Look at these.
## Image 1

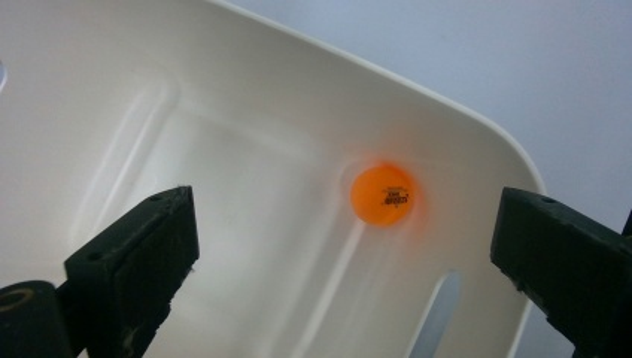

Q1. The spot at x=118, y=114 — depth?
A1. approximately 25.2 cm

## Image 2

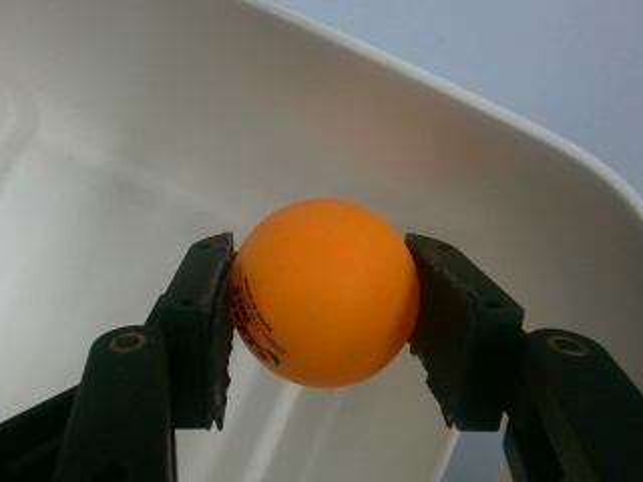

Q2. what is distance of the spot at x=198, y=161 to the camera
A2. approximately 21.0 cm

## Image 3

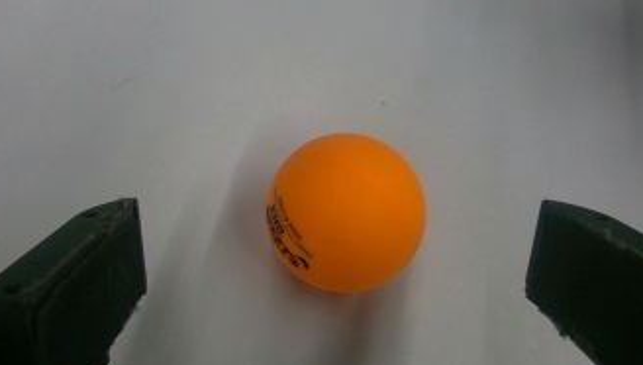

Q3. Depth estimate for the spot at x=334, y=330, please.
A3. approximately 12.3 cm

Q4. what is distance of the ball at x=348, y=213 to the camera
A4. approximately 9.6 cm

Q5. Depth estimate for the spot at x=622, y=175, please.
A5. approximately 17.0 cm

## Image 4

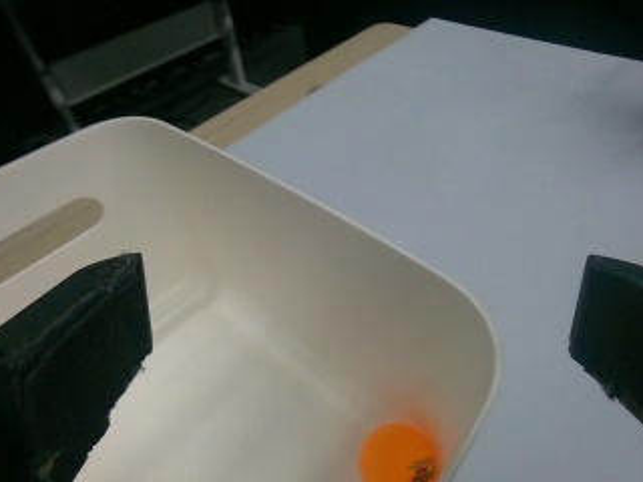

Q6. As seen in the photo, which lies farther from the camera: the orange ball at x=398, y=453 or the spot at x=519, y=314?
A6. the spot at x=519, y=314

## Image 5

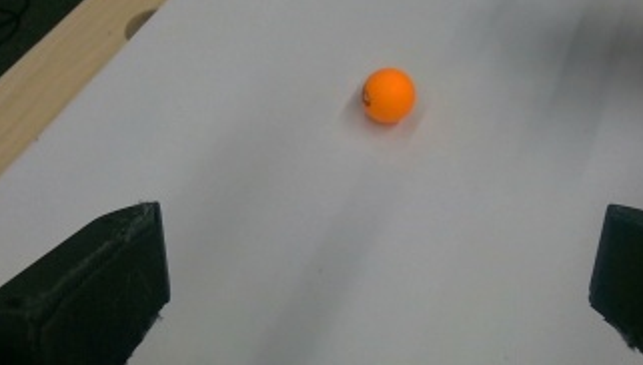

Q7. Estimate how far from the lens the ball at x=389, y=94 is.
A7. approximately 31.1 cm

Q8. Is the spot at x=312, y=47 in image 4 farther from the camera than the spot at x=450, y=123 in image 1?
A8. yes

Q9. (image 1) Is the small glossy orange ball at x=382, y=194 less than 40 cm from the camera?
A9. yes

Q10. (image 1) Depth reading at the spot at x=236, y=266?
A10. approximately 25.0 cm

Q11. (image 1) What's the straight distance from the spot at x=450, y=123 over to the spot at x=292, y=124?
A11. approximately 15.1 cm

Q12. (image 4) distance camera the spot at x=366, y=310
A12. approximately 21.5 cm

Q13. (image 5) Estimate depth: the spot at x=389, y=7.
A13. approximately 40.4 cm

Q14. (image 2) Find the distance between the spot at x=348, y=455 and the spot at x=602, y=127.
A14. approximately 21.1 cm

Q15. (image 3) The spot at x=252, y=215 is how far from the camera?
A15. approximately 13.1 cm

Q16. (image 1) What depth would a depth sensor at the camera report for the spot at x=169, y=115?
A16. approximately 26.0 cm

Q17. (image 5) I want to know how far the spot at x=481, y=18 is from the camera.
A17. approximately 39.0 cm

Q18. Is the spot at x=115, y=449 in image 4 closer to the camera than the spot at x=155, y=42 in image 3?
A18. no

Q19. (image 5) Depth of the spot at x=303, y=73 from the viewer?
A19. approximately 37.3 cm

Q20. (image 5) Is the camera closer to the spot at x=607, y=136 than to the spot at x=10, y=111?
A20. yes

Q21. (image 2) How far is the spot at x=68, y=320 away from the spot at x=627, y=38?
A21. approximately 32.3 cm

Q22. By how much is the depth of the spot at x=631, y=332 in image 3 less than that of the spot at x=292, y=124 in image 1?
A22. 17.2 cm

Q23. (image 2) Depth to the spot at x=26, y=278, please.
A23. approximately 20.5 cm

